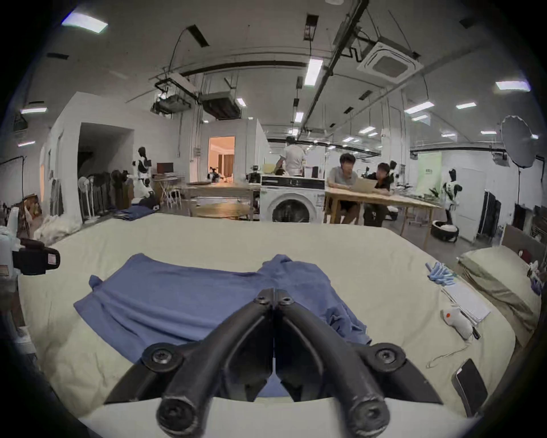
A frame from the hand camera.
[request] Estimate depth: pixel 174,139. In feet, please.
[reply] 16.4 ft.
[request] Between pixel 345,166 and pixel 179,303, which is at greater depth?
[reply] Pixel 345,166.
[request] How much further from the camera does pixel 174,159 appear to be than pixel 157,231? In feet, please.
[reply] 14.9 ft.
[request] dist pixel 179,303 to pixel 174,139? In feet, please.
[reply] 22.2 ft.
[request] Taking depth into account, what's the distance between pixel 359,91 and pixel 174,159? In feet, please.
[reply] 27.9 ft.
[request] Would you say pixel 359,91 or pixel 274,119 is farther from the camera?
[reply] Pixel 274,119.
